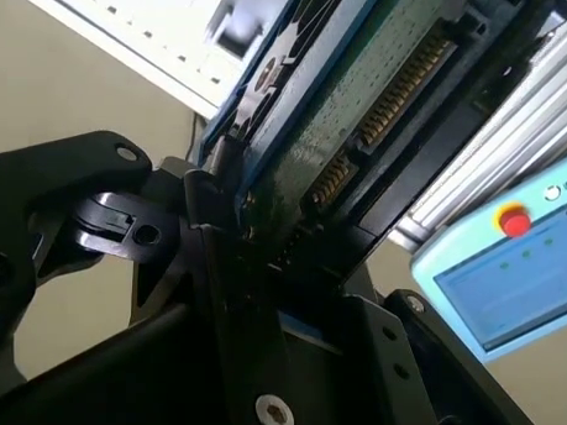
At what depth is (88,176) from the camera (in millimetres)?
95

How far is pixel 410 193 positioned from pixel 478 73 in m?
0.026

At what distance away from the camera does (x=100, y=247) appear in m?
0.104

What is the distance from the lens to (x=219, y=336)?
7.6cm

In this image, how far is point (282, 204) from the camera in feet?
0.378

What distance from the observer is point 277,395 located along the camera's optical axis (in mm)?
72

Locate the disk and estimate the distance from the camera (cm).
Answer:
(381, 82), 10.1 cm

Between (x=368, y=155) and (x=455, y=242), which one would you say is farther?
(x=455, y=242)

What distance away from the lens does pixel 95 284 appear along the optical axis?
1.634 metres

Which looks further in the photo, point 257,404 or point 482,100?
point 482,100

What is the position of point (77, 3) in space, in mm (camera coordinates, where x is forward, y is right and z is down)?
(458, -202, -205)

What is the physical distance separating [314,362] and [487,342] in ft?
2.043

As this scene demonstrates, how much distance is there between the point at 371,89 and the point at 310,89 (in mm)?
22

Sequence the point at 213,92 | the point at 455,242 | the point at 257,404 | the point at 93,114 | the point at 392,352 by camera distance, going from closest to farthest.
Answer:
the point at 257,404 → the point at 392,352 → the point at 213,92 → the point at 455,242 → the point at 93,114

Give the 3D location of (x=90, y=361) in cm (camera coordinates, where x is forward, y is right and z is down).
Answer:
(6.9, -2.8, 2.2)

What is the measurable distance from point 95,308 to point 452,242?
4.728 feet

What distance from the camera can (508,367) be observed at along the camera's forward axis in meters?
2.009

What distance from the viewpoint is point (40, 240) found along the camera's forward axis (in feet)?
0.287
